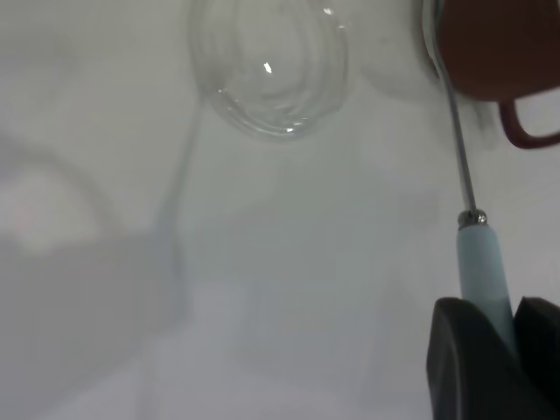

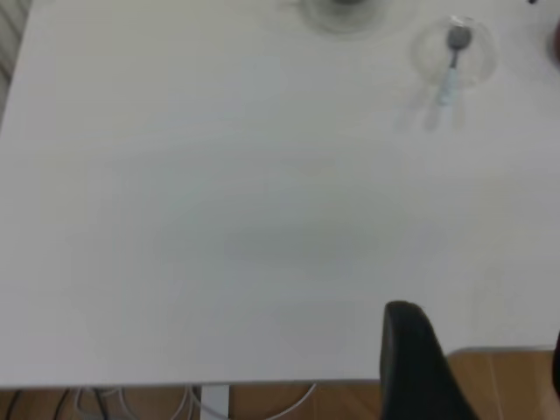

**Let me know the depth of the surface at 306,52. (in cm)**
59.0

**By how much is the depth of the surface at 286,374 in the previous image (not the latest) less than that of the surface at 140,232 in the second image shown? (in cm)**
21.8

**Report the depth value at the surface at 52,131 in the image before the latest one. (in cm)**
22.1

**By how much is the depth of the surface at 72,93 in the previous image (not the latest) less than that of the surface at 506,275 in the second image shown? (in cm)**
25.3

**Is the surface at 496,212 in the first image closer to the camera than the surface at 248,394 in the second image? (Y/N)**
Y

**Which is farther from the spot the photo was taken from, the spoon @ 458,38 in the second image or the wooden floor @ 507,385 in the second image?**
wooden floor

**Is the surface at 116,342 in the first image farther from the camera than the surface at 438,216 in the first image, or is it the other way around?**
surface at 438,216 in the first image

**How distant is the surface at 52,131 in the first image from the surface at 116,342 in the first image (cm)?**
9.4

